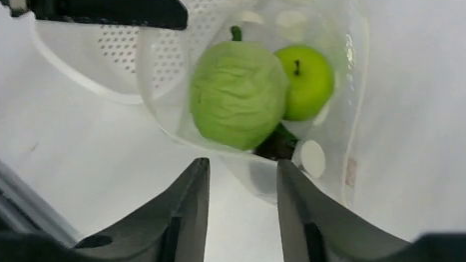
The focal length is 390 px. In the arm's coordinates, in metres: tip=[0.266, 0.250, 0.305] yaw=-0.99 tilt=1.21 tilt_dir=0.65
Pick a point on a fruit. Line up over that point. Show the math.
Fruit: at (307, 68)
Going straight down, the gripper lands at: (302, 223)
Error right in the picture ≈ 0.021 m
Error up in the picture ≈ 0.127 m
Picture right, in the arm's axes = (cos(yaw), sin(yaw)) = (cos(-0.99), sin(-0.99)) = (0.549, -0.836)
Picture up, in the arm's axes = (-sin(yaw), cos(yaw)) = (0.836, 0.549)
Move = error right × picture right + error up × picture up = 0.021 × (0.549, -0.836) + 0.127 × (0.836, 0.549) = (0.118, 0.052) m
New position = tip + move = (0.266, 0.250) + (0.118, 0.052) = (0.384, 0.302) m
Distance to move = √(0.118² + 0.052²) = 0.129 m
Lined up already (within 0.02 m)? 0.129 ≥ 0.02, so no
